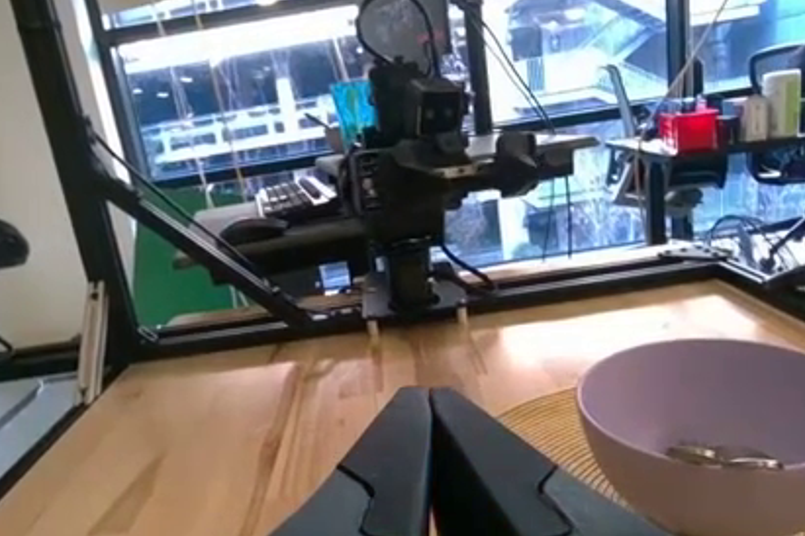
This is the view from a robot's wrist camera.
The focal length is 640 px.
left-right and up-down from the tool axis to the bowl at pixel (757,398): Right: 22.2cm / down: 13.2cm.
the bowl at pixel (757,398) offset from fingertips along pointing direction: 24.1cm.
